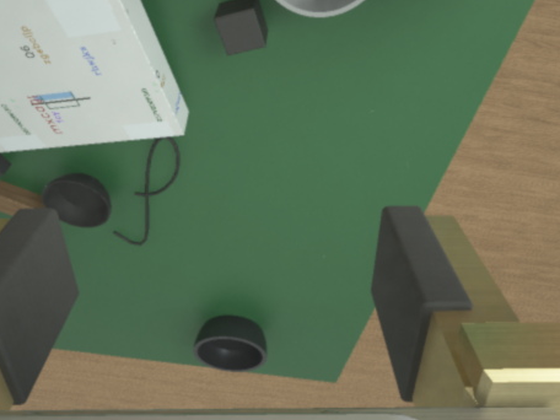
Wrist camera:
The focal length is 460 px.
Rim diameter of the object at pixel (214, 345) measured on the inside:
7.8 centimeters
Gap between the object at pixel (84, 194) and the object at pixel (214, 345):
19.4 centimeters
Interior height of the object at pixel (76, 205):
1.6 centimeters
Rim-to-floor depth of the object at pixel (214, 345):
2.3 centimeters
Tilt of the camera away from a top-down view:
47 deg
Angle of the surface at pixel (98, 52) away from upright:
80 deg
